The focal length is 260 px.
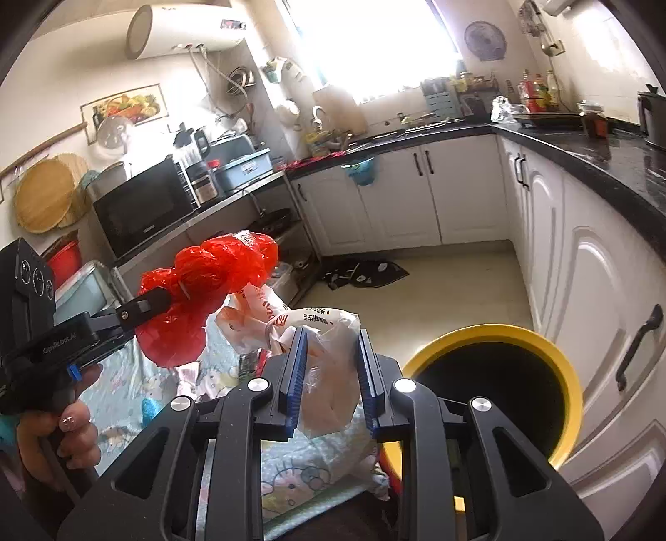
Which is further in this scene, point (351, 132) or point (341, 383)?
point (351, 132)

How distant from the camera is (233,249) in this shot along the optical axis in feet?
0.59

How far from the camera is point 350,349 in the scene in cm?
11.6

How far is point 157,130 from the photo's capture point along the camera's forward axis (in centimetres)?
110.9

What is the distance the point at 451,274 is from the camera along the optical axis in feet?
4.25

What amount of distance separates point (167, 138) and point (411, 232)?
1.62m

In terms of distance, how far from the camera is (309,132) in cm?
182.4

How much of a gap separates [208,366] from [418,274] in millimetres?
1249

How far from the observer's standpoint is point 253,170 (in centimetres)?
139.1

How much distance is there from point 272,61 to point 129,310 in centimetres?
213.6

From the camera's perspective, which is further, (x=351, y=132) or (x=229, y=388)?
(x=351, y=132)

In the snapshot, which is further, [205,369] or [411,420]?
[205,369]

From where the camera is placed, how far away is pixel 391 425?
0.07 meters

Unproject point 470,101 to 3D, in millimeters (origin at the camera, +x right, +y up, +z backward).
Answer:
(885, 1089, -1165)

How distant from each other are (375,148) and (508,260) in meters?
0.95

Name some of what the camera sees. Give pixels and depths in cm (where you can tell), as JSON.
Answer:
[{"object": "cabinets", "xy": [591, 299]}, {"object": "table", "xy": [290, 470], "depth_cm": 20.8}, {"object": "bin", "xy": [569, 374]}]

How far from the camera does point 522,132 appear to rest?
0.46 m

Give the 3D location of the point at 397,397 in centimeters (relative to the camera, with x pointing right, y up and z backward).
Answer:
(2.2, -4.0, -7.4)
